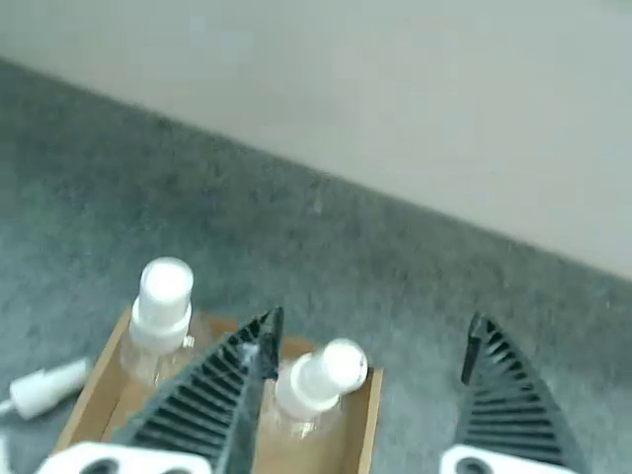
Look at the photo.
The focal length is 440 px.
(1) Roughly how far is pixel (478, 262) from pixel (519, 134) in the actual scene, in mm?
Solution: 107 mm
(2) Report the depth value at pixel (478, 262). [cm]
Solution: 36.0 cm
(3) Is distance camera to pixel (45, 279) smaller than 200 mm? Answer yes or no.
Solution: no
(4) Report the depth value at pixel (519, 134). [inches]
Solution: 11.8 in
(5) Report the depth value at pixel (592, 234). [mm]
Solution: 354 mm
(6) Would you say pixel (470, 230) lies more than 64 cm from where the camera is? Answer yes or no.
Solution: no
